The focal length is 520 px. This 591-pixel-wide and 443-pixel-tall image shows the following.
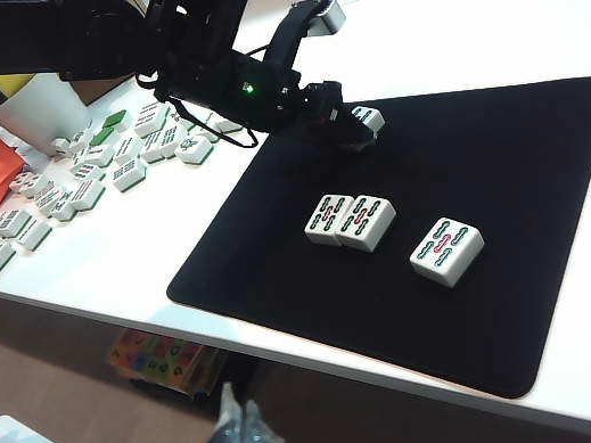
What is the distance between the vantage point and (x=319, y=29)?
46.9 cm

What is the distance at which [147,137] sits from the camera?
2.740 feet

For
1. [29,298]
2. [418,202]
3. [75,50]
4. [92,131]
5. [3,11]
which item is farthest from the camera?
[92,131]

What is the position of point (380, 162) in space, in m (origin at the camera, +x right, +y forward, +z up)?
(0.083, 0.506, 0.058)

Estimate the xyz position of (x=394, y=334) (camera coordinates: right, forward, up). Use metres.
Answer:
(0.072, 0.377, -0.082)

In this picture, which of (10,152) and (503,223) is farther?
(10,152)

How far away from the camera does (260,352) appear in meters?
0.45

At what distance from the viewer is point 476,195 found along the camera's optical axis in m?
0.42

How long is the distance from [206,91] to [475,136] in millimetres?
239

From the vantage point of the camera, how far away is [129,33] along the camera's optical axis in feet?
1.28

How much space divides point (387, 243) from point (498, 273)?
96 millimetres

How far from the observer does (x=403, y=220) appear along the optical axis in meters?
0.44

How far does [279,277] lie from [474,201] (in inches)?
7.14

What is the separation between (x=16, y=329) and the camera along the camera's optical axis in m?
2.12

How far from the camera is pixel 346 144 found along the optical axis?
50.2cm

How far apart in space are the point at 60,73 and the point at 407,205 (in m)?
0.29

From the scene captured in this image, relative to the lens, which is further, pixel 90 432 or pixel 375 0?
pixel 90 432

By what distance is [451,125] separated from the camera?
1.599 ft

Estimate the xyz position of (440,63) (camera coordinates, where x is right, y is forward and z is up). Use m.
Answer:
(0.158, 0.566, 0.173)

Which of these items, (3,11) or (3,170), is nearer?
(3,11)

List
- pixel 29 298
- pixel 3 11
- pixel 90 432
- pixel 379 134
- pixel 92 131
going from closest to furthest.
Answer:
pixel 3 11 → pixel 379 134 → pixel 29 298 → pixel 92 131 → pixel 90 432

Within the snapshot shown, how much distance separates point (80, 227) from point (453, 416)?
823 mm

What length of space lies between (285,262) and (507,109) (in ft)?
0.80
